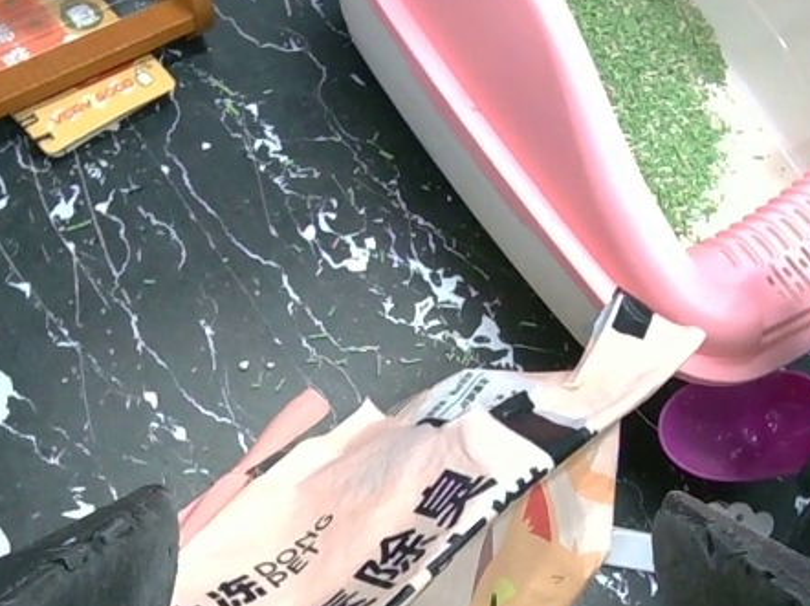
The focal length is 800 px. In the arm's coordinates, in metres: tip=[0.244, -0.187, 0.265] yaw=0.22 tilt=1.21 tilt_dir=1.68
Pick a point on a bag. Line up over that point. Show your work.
Bag: at (393, 544)
Going straight down, the gripper lands at: (316, 567)
Error right in the image: about 0.021 m
Error up in the image: about 0.006 m
Image right, in the arm's axes = (cos(yaw), sin(yaw)) = (cos(0.22), sin(0.22)) = (0.976, 0.218)
Image up, in the arm's axes = (-sin(yaw), cos(yaw)) = (-0.218, 0.976)
Move = error right * image right + error up * image up = 0.021 * (0.976, 0.218) + 0.006 * (-0.218, 0.976) = (0.019, 0.010) m
Target = tip + move = (0.244, -0.187) + (0.019, 0.010) = (0.263, -0.177) m
Distance to move = sqrt(0.019^2 + 0.010^2) = 0.021 m
Lined up already (within 0.02 m)? 0.021 >= 0.02, so no
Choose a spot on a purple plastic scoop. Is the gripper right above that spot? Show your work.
Purple plastic scoop: at (744, 431)
Going straight down, the gripper lands at: (316, 567)
Error right in the image: about 0.261 m
Error up in the image: about 0.097 m
Image right, in the arm's axes = (cos(yaw), sin(yaw)) = (cos(0.22), sin(0.22)) = (0.976, 0.218)
Image up, in the arm's axes = (-sin(yaw), cos(yaw)) = (-0.218, 0.976)
Move = error right * image right + error up * image up = 0.261 * (0.976, 0.218) + 0.097 * (-0.218, 0.976) = (0.234, 0.152) m
Target = tip + move = (0.244, -0.187) + (0.234, 0.152) = (0.478, -0.035) m
Distance to move = sqrt(0.234^2 + 0.152^2) = 0.279 m
Lined up (within 0.02 m)? 0.279 >= 0.02, so no
